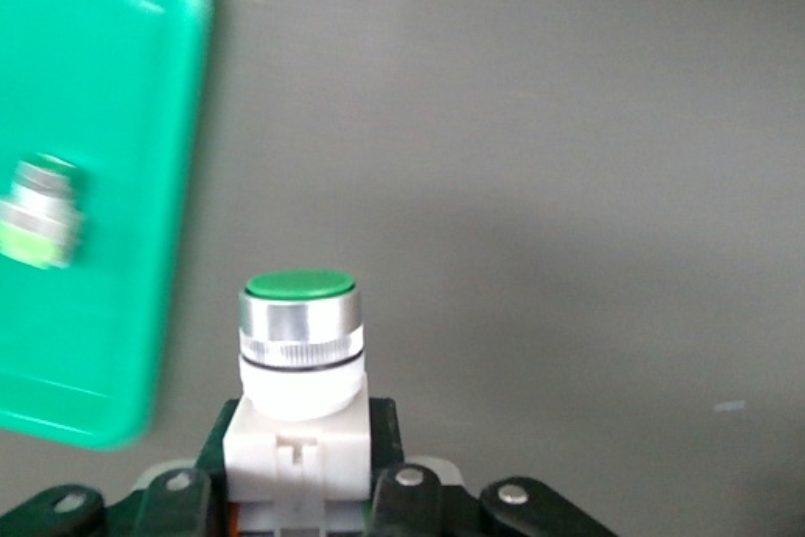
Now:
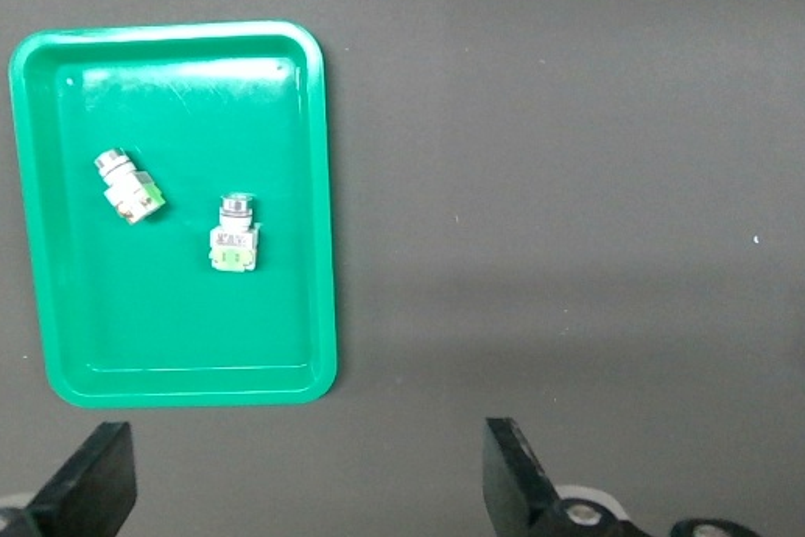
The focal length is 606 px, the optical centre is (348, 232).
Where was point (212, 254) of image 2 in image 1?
[0, 233]
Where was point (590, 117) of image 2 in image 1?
[564, 190]
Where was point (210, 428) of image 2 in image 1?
out of view
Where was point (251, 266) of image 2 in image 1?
[57, 264]
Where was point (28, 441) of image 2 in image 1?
out of view
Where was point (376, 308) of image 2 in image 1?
[214, 354]
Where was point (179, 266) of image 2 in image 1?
out of view
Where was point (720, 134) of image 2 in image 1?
[729, 262]
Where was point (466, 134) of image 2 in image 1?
[388, 165]
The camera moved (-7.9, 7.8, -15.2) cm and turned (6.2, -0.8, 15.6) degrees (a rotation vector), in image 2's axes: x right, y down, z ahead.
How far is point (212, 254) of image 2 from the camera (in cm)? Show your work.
Same point in image 1: (0, 233)
Lens distortion: small
Without the rotation = (0, 233) rotated by (-6.2, 0.8, -15.6) degrees = (28, 391)
Parallax in x = 28 - 212 = -184 px
Pixels from centre = 28 - 348 = -320 px
Depth = (focal length · move right - pixels from centre · move ahead) / parallax = (606 · (-7.9) - (-320) · (-15.2)) / (-184) = (-4787.4 - 4864) / (-184) = -9651.4 / (-184) = 52.5 cm
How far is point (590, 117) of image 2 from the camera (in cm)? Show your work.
Same point in image 1: (564, 190)
Lens distortion: small
Without the rotation = (564, 190) rotated by (-6.2, 0.8, -15.6) degrees = (562, 197)
Parallax in y = 197 - 117 = 80 px
Pixels from centre = 197 - 232 = -35 px
Depth = (focal length · move down - pixels from centre · move ahead) / parallax = (606 · 7.8 - (-35) · (-15.2)) / 80 = (4726.8 - 532) / 80 = 4194.8 / 80 = 52.4 cm
